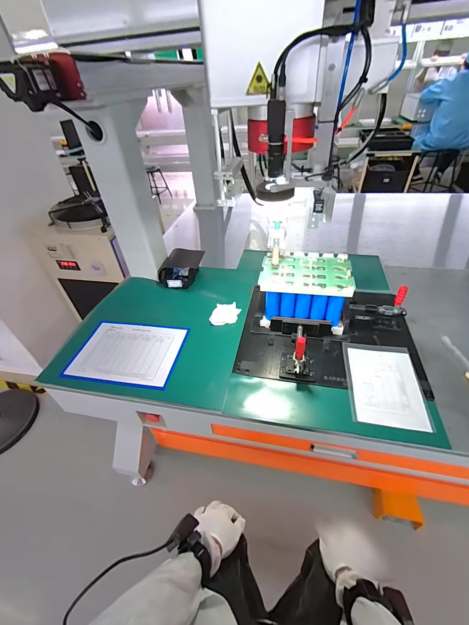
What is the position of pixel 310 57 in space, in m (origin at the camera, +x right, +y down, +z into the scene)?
(0.120, -0.402, 0.432)

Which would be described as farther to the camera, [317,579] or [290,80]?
[317,579]

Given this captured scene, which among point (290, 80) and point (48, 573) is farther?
point (48, 573)

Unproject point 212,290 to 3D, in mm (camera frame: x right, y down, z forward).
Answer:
(-81, -80, 992)

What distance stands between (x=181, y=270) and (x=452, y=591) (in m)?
1.812

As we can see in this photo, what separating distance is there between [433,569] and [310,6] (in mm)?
2018

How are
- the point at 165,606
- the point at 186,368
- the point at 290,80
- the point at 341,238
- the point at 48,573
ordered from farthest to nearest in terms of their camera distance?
the point at 48,573, the point at 341,238, the point at 186,368, the point at 290,80, the point at 165,606

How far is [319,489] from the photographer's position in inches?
46.78

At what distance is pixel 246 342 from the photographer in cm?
79.6

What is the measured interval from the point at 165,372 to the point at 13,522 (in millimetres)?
1757

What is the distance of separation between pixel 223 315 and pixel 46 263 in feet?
3.848

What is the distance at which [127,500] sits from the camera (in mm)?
1913

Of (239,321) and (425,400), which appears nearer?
(425,400)

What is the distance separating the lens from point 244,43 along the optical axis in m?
0.436

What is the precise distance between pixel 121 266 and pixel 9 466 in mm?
1375

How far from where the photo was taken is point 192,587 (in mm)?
454

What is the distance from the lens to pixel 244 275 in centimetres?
105.5

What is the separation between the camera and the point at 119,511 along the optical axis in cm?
188.5

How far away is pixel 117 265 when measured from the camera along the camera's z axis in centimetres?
134.1

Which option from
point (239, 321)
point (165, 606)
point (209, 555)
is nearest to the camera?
point (165, 606)

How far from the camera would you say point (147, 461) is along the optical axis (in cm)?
116.7

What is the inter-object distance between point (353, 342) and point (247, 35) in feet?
2.258

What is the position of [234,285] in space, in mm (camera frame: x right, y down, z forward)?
(1, -101, 1006)
